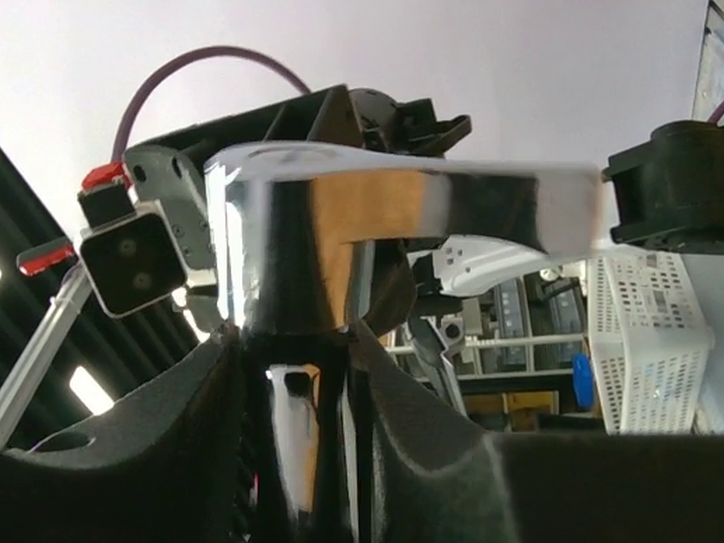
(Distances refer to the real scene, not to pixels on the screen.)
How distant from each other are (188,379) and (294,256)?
0.090ft

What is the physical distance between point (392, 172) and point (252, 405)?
1.90 inches

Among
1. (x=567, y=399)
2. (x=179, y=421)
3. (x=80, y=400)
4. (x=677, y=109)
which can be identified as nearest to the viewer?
(x=179, y=421)

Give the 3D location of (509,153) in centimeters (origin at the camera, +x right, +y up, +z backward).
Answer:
(18.8, 15.3, -78.5)

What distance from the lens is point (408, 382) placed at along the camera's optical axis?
101 millimetres

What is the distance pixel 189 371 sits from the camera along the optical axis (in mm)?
104

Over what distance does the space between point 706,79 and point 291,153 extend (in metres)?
0.714

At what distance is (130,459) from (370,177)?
5.6 cm

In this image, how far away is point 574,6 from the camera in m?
0.647

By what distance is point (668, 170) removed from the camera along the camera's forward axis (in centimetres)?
41.1

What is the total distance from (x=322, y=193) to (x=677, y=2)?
697mm

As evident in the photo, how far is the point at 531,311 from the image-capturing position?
12.877 feet

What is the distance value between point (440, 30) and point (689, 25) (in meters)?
0.265

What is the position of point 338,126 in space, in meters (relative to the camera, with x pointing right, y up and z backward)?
(-0.008, 0.047, -0.192)

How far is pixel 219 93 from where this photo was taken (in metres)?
0.754

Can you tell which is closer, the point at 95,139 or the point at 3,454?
the point at 3,454

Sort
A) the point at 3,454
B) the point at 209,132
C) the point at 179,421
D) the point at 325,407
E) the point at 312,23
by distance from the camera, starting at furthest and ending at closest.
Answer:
the point at 312,23 → the point at 209,132 → the point at 325,407 → the point at 179,421 → the point at 3,454

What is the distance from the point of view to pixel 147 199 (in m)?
0.242

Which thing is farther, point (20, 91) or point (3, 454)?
point (20, 91)

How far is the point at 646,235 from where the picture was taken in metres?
0.419

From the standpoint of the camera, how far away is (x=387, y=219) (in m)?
0.099

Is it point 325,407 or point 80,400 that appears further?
point 80,400

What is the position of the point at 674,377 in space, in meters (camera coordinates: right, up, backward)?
(0.391, -0.132, -0.785)
